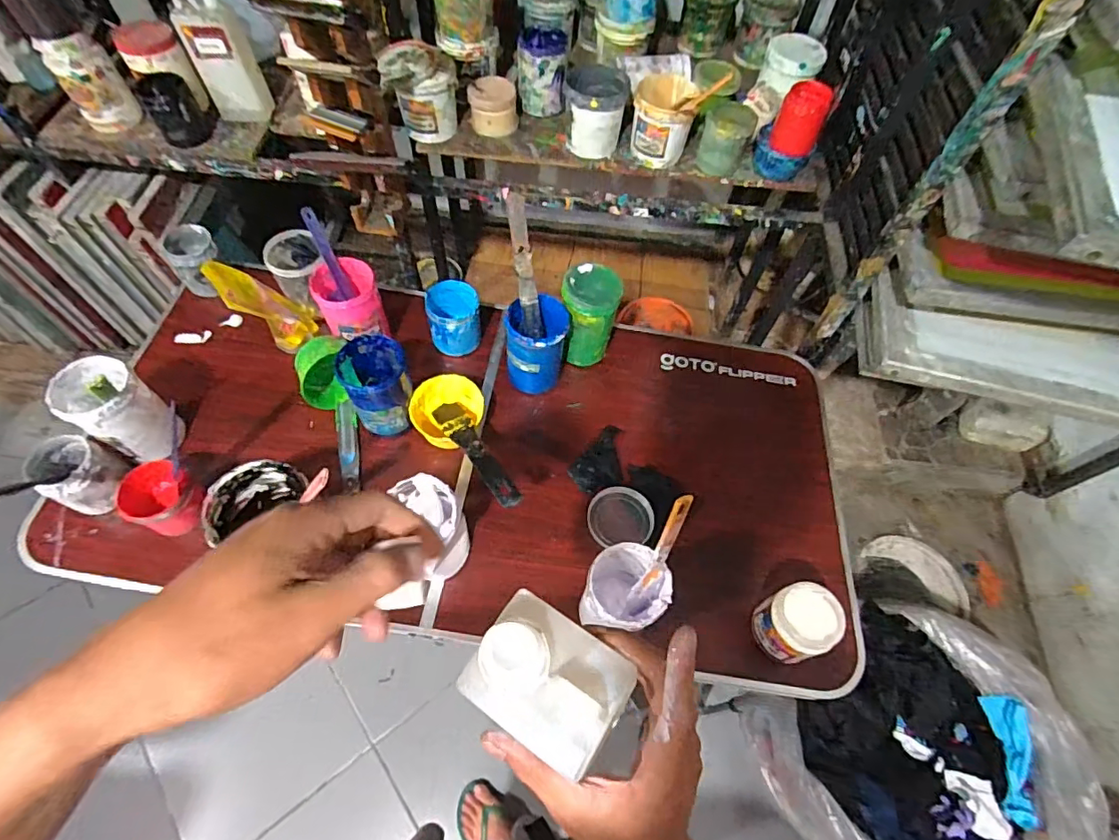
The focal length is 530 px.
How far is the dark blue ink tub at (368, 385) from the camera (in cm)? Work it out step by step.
Edge pixels: (374, 333), (374, 435)
Real size ≈ 15.7 cm
Size in the image = 435 − 333 = 102 px
Distance = focal length × real size ÷ size in the image = 530 × 15.7 ÷ 102 = 81.6 cm
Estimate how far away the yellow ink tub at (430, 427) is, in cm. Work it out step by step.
Edge pixels: (408, 409), (484, 409)
Real size ≈ 12.3 cm
Size in the image = 484 − 408 = 76 px
Distance = focal length × real size ÷ size in the image = 530 × 12.3 ÷ 76 = 85.8 cm
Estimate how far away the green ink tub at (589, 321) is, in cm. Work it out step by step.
Edge pixels: (598, 263), (575, 366)
Real size ≈ 18.2 cm
Size in the image = √((598 − 575)² + (366 − 263)²) = 106 px
Distance = focal length × real size ÷ size in the image = 530 × 18.2 ÷ 106 = 91.0 cm
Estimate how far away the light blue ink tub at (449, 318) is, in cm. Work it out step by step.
Edge pixels: (452, 279), (452, 357)
Real size ≈ 13.7 cm
Size in the image = 357 − 279 = 78 px
Distance = focal length × real size ÷ size in the image = 530 × 13.7 ÷ 78 = 93.1 cm
